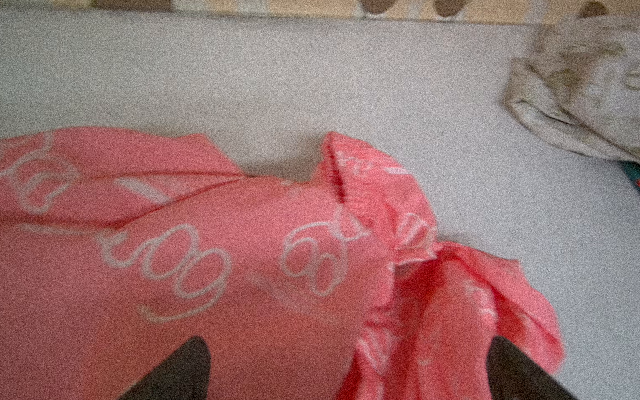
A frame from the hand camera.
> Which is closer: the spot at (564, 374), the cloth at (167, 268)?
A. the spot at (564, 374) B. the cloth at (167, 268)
B
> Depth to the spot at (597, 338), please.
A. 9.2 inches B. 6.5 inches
A
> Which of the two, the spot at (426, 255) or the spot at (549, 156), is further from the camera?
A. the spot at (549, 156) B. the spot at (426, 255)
A
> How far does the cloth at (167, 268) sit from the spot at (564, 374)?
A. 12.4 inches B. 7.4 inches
A
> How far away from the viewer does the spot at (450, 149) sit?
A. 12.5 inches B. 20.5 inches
A
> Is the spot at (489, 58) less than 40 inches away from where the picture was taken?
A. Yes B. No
A
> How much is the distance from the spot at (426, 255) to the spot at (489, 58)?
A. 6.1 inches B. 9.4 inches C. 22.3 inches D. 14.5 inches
D
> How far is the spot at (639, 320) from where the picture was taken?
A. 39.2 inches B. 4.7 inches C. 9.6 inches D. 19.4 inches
C
